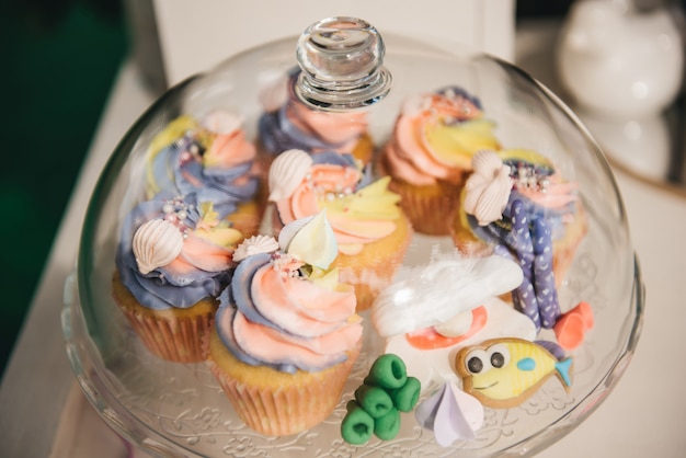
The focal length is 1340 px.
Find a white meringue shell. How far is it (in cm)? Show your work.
Location: (487, 187)
Opposite edges: (483, 225), (490, 150)
Size in the image = sqrt((490 - 483)**2 + (225 - 150)**2) = 75 px
Real size ~ 3.2 cm
Depth = focal length * real size / size in the image = 1340 * 3.2 / 75 = 57.2 cm
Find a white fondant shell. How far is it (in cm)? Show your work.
Location: (442, 293)
Opposite edges: (372, 319), (518, 265)
Size in the image = sqrt((518 - 372)**2 + (319 - 265)**2) = 156 px
Real size ~ 6.5 cm
Depth = focal length * real size / size in the image = 1340 * 6.5 / 156 = 55.8 cm
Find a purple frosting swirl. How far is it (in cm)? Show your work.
Location: (164, 277)
Opposite edges: (138, 204), (185, 307)
Size in the image = sqrt((185 - 138)**2 + (307 - 204)**2) = 113 px
Real size ~ 4.9 cm
Depth = focal length * real size / size in the image = 1340 * 4.9 / 113 = 58.1 cm
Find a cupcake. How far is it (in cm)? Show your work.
Location: (285, 330)
Opposite edges: (274, 435), (298, 220)
Size in the image = sqrt((298 - 274)**2 + (435 - 220)**2) = 216 px
Real size ~ 8.9 cm
Depth = focal length * real size / size in the image = 1340 * 8.9 / 216 = 55.2 cm
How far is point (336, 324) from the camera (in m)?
0.547
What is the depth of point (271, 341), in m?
0.548
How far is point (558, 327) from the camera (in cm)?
58.4
